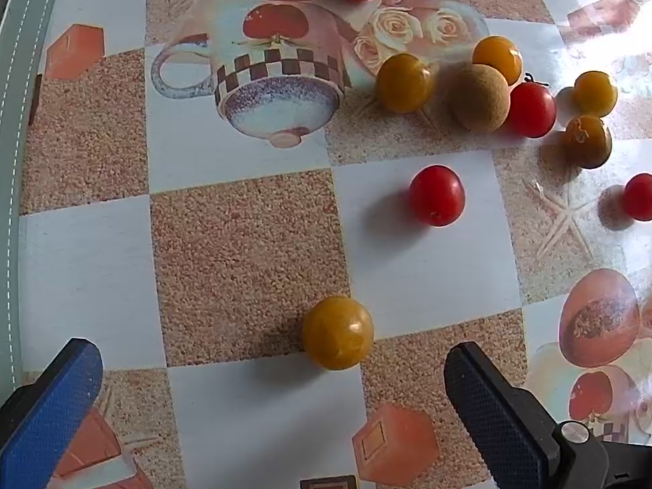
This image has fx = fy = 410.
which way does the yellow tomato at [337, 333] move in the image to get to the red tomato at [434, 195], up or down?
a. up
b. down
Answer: a.
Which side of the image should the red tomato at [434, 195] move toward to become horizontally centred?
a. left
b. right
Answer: a.
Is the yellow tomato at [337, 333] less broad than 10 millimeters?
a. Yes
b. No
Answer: b.
